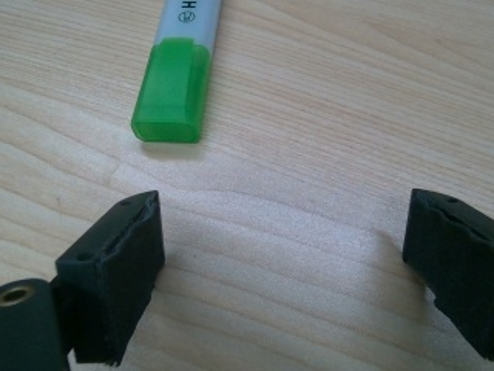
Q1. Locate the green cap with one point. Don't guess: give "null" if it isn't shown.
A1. [179, 85]

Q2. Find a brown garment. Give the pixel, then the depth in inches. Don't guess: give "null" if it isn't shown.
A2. null

